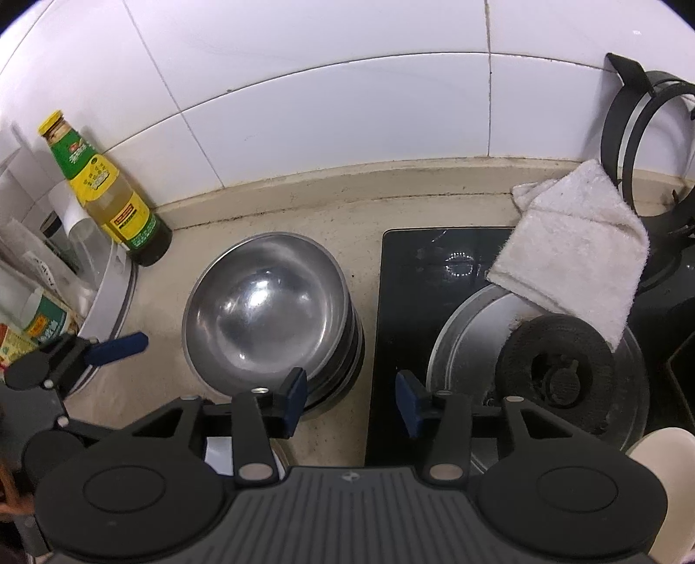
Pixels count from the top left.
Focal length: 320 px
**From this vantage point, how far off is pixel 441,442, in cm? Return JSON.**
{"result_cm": 6.6}

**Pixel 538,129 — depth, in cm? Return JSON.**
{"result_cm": 26.0}

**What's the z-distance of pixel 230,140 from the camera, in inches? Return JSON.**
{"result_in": 12.7}

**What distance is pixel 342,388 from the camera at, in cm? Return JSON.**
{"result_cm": 22.4}

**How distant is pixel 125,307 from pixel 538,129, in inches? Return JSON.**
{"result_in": 21.6}

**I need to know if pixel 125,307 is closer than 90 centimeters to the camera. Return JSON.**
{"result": true}

